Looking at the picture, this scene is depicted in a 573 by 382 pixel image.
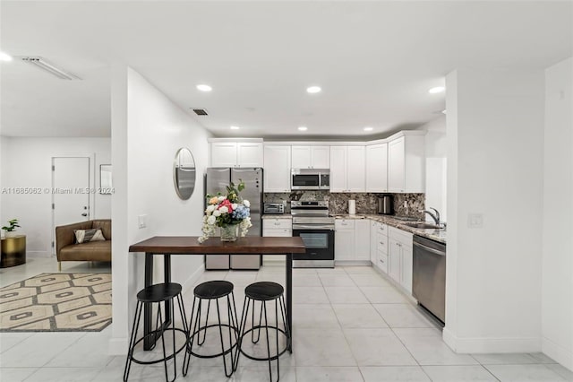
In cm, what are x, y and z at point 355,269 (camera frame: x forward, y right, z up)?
(494, 125, -141)

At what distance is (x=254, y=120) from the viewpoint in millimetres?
4320

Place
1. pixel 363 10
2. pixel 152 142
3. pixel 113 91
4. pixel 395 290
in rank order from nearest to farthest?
pixel 363 10 → pixel 113 91 → pixel 152 142 → pixel 395 290

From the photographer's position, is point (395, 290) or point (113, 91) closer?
point (113, 91)

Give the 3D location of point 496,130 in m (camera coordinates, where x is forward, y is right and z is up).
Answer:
(2.45, 1.87, 0.54)

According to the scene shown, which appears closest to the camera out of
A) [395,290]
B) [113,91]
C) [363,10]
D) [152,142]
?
[363,10]

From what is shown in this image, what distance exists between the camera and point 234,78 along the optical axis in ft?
8.79

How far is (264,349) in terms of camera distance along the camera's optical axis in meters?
2.47

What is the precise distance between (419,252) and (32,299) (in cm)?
497

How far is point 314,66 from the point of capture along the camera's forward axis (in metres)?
2.39

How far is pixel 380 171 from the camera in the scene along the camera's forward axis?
16.8 feet

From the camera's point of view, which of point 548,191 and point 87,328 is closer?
point 548,191

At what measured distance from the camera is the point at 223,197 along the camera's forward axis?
258cm

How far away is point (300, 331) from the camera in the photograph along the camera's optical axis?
110 inches

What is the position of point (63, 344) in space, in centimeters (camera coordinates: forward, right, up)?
(255, -208, -143)

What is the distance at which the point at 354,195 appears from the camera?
5.74 meters

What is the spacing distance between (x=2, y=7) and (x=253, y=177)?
11.7 feet

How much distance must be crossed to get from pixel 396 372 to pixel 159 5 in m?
3.03

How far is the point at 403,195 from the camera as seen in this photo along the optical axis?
5.06 metres

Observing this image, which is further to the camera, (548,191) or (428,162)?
(428,162)

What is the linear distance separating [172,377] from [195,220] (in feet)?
8.53

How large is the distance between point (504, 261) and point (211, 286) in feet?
8.54

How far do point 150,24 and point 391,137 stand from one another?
4084mm
